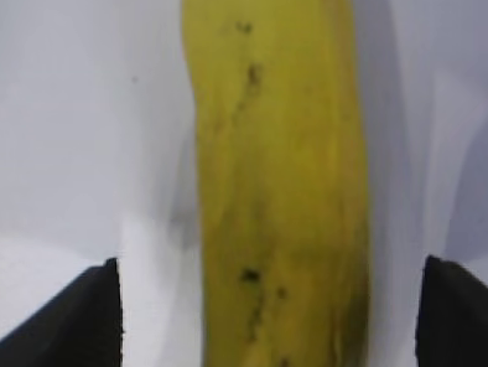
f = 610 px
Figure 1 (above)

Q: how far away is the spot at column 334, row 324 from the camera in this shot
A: 10.9 centimetres
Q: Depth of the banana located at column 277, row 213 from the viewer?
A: 10.7 centimetres
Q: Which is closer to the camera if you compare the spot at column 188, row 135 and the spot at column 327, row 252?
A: the spot at column 327, row 252
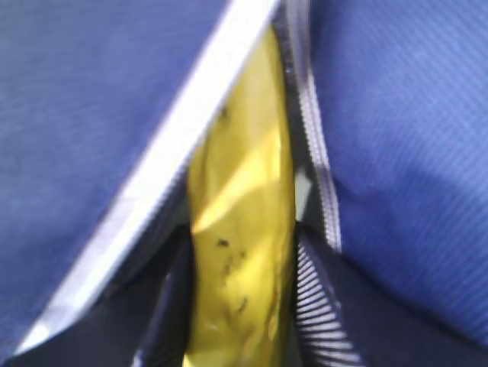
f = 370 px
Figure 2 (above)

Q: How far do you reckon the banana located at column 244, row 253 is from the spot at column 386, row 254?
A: 3.3 centimetres
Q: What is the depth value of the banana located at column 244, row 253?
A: 9.3 centimetres
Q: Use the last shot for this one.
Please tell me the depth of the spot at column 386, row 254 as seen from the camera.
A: 8.1 centimetres
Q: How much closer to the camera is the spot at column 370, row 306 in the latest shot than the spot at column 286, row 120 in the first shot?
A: 3.3 centimetres
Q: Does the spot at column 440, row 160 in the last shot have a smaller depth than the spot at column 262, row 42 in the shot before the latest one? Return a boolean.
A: true
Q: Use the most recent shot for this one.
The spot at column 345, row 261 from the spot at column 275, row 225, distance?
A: 2.3 centimetres
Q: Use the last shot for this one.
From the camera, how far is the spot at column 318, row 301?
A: 8.3 centimetres
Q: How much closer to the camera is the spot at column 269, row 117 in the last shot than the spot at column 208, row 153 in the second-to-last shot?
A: 2.2 centimetres
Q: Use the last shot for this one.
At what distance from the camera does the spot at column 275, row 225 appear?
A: 9.3 centimetres
